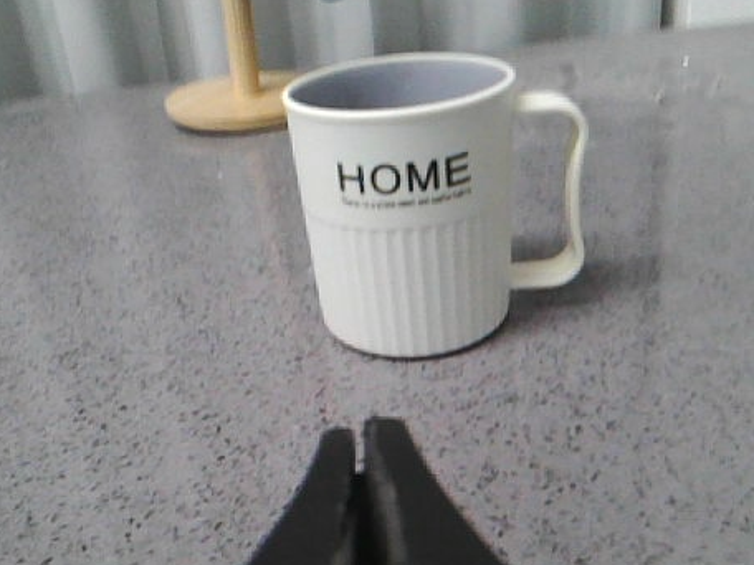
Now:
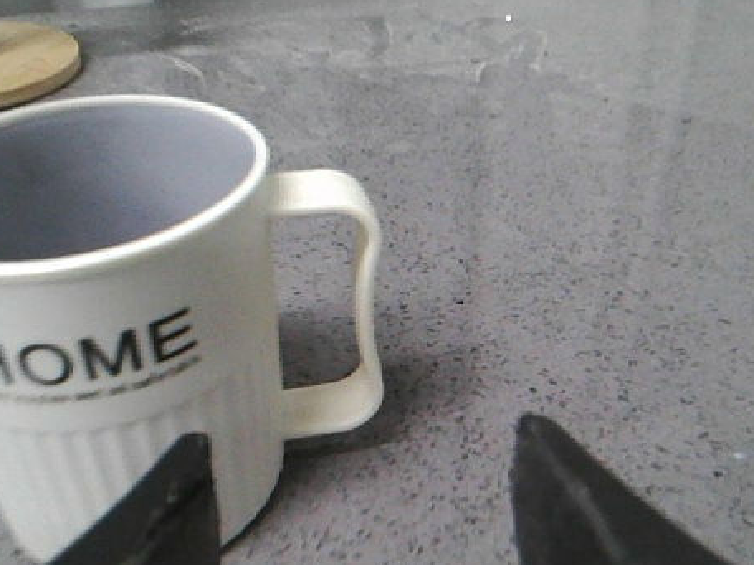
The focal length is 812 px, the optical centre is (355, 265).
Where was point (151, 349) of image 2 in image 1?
[445, 175]
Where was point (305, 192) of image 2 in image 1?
[535, 102]
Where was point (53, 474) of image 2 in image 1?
[375, 265]
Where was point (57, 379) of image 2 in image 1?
[390, 190]
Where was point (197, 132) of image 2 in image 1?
[462, 74]
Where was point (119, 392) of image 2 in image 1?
[424, 203]
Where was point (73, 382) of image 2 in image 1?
[399, 193]
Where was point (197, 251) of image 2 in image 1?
[477, 113]
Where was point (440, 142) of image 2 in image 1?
[624, 142]
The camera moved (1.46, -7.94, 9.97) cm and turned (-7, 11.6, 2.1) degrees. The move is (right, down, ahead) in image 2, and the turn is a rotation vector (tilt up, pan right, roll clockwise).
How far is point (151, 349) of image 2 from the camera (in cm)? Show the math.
In image 1: (445, 175)
Lens distortion: small
Corrected for the turn = (445, 175) rotated by (7, -11.6, -2.1) degrees = (275, 72)
Disparity in y = 72 - 349 = -277 px
Pixels from centre = 72 - 265 = -193 px
Depth = (focal length * move down - pixels from centre * move ahead) / disparity = (812 * (-7.94) - (-193) * 9.97) / (-277) = (-6447.28 - (-1924.21)) / (-277) = -4523.07 / (-277) = 16.3 cm
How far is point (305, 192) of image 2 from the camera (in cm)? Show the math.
In image 1: (535, 102)
Lens distortion: small
Corrected for the turn = (535, 102) rotated by (7, -11.6, -2.1) degrees = (363, -3)
Disparity in y = -3 - 192 = -195 px
Pixels from centre = -3 - 265 = -268 px
Depth = (focal length * move down - pixels from centre * move ahead) / disparity = (812 * (-7.94) - (-268) * 9.97) / (-195) = (-6447.28 - (-2671.96)) / (-195) = -3775.32 / (-195) = 19.4 cm
